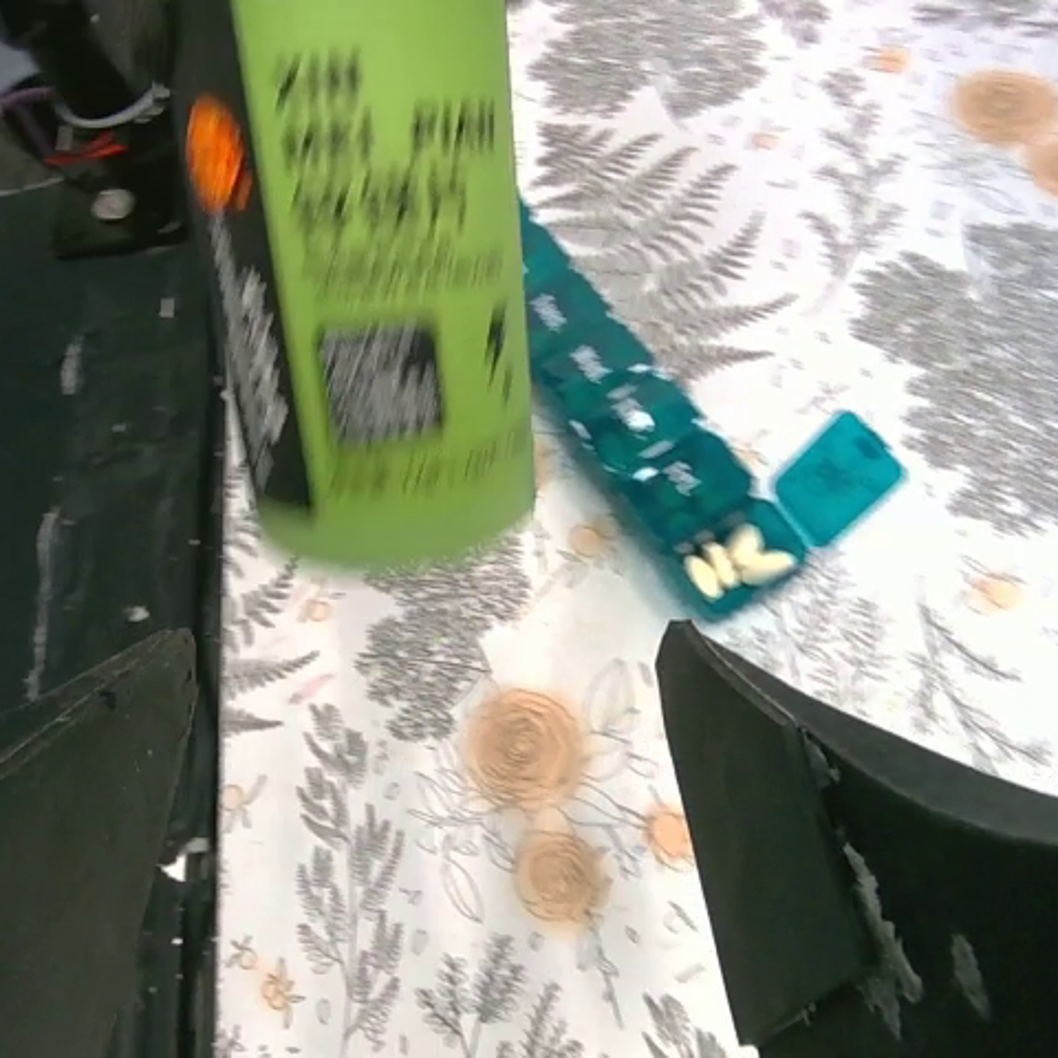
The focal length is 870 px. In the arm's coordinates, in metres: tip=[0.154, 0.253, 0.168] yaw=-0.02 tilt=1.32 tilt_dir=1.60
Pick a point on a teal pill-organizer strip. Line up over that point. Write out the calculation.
Teal pill-organizer strip: at (726, 541)
Going straight down, the gripper lands at: (519, 791)
Offset right in the picture ~ 0.074 m
Offset up in the picture ~ 0.078 m
Picture right, in the arm's axes = (cos(yaw), sin(yaw)) = (cos(-0.02), sin(-0.02)) = (1.000, -0.020)
Picture up, in the arm's axes = (-sin(yaw), cos(yaw)) = (0.020, 1.000)
Move = offset right * picture right + offset up * picture up = 0.074 * (1.000, -0.020) + 0.078 * (0.020, 1.000) = (0.076, 0.077) m
Target = tip + move = (0.154, 0.253) + (0.076, 0.077) = (0.230, 0.330) m
Distance to move = sqrt(0.076**2 + 0.077**2) = 0.108 m
Lined up before the move (within 0.02 m)? 0.108 >= 0.02, so no
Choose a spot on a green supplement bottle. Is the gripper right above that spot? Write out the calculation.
Green supplement bottle: at (349, 122)
Going straight down, the gripper lands at: (519, 791)
Offset right in the picture ~ 0.004 m
Offset up in the picture ~ 0.045 m
Picture right, in the arm's axes = (cos(yaw), sin(yaw)) = (cos(-0.02), sin(-0.02)) = (1.000, -0.020)
Picture up, in the arm's axes = (-sin(yaw), cos(yaw)) = (0.020, 1.000)
Move = offset right * picture right + offset up * picture up = 0.004 * (1.000, -0.020) + 0.045 * (0.020, 1.000) = (0.005, 0.045) m
Target = tip + move = (0.154, 0.253) + (0.005, 0.045) = (0.159, 0.298) m
Distance to move = sqrt(0.005**2 + 0.045**2) = 0.045 m
Lined up (within 0.02 m)? 0.045 >= 0.02, so no
